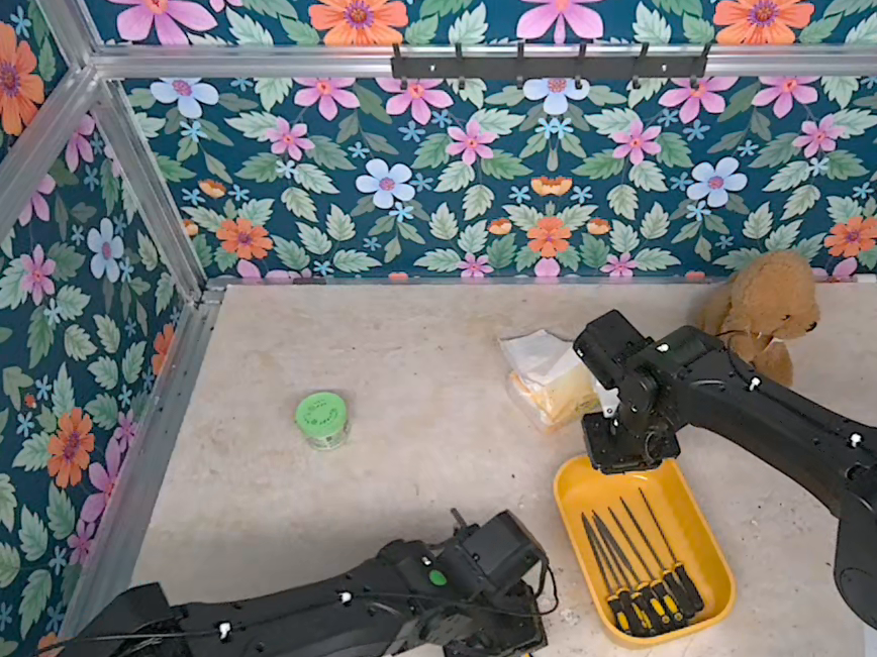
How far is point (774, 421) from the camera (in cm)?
58.4
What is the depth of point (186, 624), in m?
0.463
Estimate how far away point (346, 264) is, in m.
1.248
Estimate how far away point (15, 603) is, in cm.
84.2
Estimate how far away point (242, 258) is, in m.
1.235
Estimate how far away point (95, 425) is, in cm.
100.9
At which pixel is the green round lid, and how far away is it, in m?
(322, 417), 1.005 m
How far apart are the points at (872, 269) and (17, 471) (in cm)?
128.0
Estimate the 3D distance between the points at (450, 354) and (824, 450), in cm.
68.1
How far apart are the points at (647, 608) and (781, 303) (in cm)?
42.0
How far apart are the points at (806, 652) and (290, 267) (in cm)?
95.3
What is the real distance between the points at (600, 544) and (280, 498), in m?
0.426
